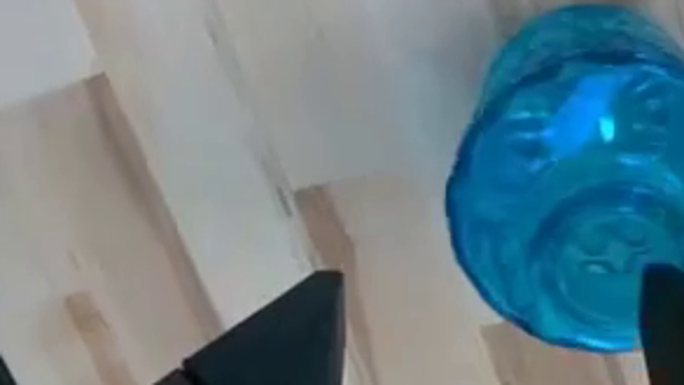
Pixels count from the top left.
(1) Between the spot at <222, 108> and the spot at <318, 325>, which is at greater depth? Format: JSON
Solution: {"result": "spot at <222, 108>"}
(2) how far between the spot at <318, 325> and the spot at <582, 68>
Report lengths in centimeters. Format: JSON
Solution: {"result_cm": 7.7}
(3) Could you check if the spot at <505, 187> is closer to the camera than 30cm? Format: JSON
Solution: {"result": true}
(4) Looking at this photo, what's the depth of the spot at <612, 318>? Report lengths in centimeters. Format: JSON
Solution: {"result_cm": 13.8}
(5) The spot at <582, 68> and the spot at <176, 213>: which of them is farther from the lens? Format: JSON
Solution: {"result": "spot at <176, 213>"}
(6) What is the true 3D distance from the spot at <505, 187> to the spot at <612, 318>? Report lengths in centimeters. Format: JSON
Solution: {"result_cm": 3.2}
